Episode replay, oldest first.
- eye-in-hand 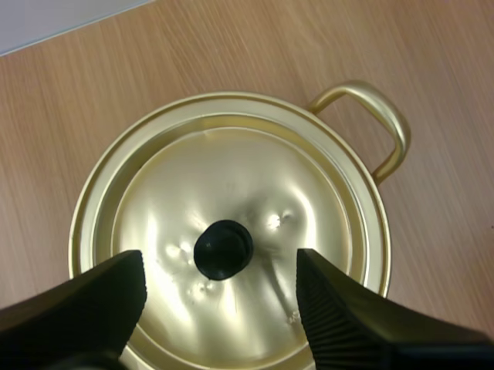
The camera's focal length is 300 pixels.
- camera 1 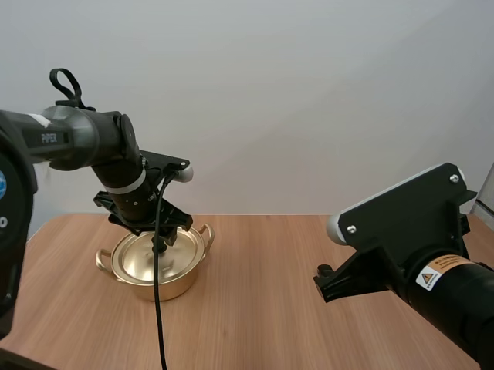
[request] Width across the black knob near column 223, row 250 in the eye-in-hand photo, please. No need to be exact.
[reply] Close to 1 inch.
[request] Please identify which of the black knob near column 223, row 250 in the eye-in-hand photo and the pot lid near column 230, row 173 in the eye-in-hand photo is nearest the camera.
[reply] That's the black knob.
